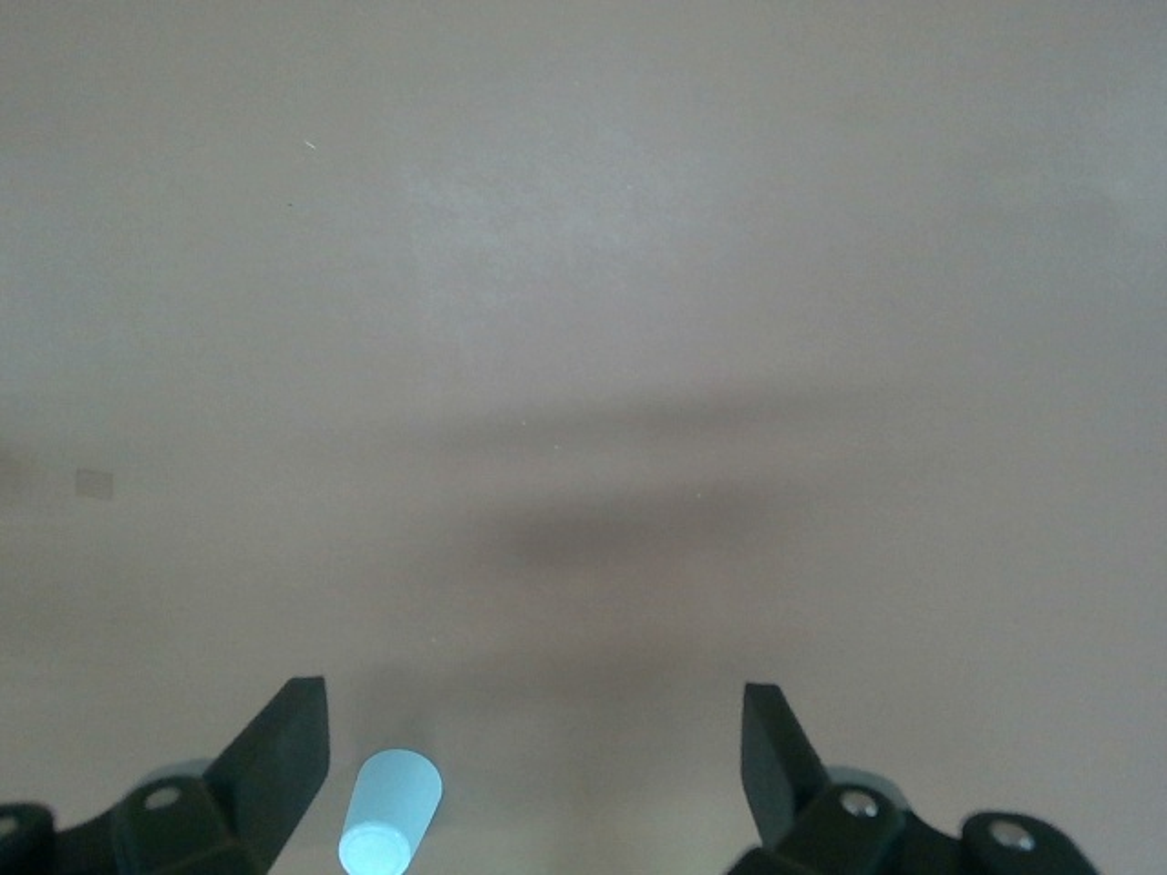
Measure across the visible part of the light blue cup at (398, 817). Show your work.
Physical size ≈ 6.4 cm
Opposite edges: (350, 804), (428, 826)
Size in pixels = √((428 − 350)² + (826 − 804)²) = 81 px
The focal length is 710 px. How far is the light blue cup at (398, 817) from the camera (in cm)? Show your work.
Depth = focal length × physical size / size in pixels = 710 × 6.4 / 81 = 56.1 cm
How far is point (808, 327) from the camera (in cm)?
55.6
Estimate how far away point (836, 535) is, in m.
0.589
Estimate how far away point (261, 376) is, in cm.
55.6
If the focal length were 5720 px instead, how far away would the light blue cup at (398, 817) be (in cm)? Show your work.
Depth = focal length × physical size / size in pixels = 5720 × 6.4 / 81 = 452.0 cm
